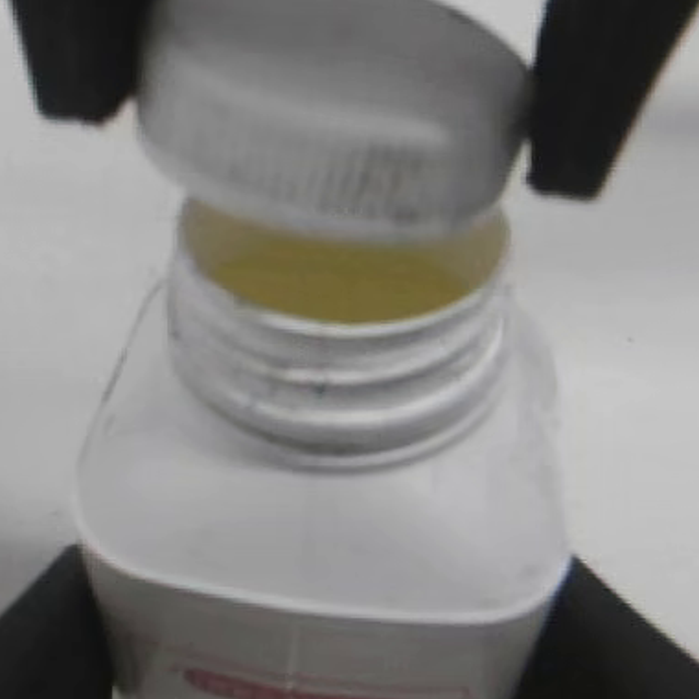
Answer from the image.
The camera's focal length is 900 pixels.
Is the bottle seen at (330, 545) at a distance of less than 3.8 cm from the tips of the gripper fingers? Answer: yes
